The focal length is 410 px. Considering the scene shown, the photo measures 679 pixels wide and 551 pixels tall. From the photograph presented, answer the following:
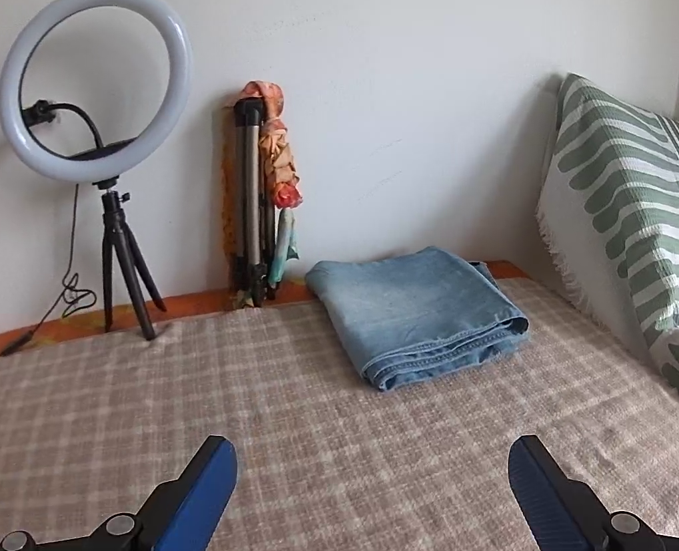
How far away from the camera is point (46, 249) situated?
1.722ft

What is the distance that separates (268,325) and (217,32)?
420 millimetres

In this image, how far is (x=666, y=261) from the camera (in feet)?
1.672

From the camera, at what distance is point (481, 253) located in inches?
31.12

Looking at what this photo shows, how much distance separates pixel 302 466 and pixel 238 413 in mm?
98

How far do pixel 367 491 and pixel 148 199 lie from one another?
1.601 feet

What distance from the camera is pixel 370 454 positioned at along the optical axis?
0.360 m

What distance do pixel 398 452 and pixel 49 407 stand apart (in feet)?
1.363

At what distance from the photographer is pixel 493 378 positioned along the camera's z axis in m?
0.467

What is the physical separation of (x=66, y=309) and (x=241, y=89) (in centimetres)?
40.6

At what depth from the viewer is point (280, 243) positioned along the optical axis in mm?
573

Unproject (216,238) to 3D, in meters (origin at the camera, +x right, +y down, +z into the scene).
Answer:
(-0.190, -0.060, 0.615)

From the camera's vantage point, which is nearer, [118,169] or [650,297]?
[118,169]

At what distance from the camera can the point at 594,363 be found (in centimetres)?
49.5

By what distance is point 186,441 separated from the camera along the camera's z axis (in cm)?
36.5

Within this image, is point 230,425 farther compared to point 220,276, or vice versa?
point 220,276

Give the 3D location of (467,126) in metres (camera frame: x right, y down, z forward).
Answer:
(0.215, -0.265, 0.655)

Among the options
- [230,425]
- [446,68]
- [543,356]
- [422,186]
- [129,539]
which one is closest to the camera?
[129,539]

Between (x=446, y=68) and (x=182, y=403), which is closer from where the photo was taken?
(x=182, y=403)

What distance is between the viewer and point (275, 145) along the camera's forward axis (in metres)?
0.521

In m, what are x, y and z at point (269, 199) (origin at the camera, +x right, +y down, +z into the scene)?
(-0.097, -0.106, 0.557)

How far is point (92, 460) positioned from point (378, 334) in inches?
14.01

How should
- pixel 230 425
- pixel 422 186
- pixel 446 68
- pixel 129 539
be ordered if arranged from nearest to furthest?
pixel 129 539 → pixel 230 425 → pixel 446 68 → pixel 422 186
